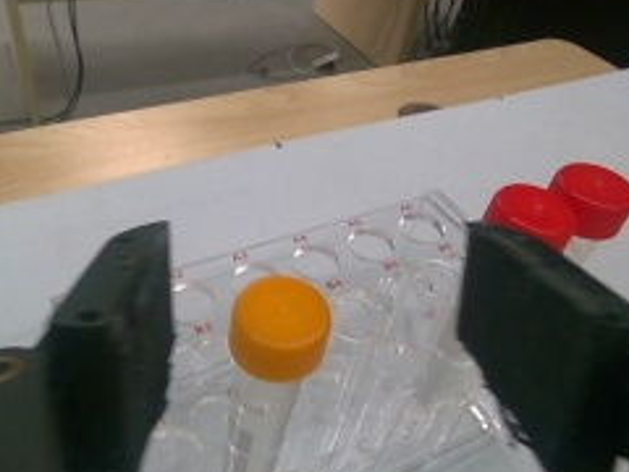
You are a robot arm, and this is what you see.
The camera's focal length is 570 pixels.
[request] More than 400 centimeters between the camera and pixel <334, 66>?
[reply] No.
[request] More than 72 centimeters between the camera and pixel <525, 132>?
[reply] No.
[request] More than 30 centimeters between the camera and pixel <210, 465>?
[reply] No.
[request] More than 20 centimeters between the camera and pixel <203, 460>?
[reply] No.
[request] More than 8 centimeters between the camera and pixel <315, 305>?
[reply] Yes.
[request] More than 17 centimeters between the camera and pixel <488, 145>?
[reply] Yes.
